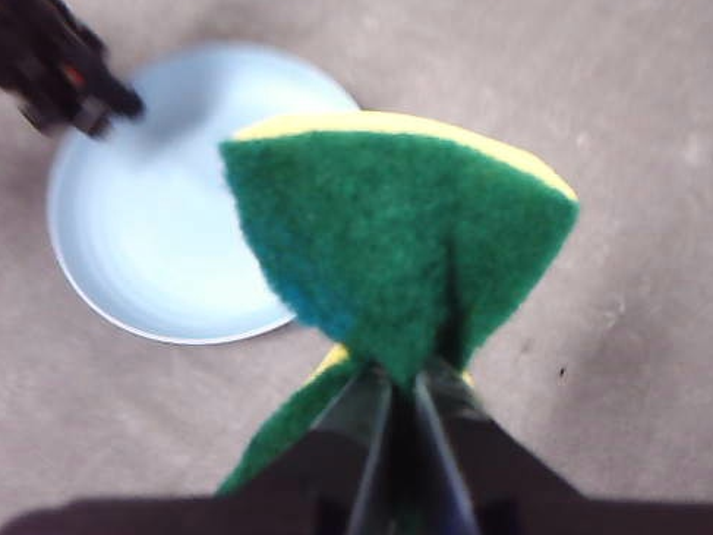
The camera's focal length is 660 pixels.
The depth of point 580,97 exceeds that of point 690,488 by 12cm.
Measured from the camera, the closer of point 76,474 and point 328,71 is point 76,474.
The depth of point 391,289 is 13cm.
Measured from the camera, point 155,399 is 40cm away.
The real-world distance between point 580,97 and point 328,71 is approximately 19cm.
From where the picture was taken, point 564,441 is about 37cm away.
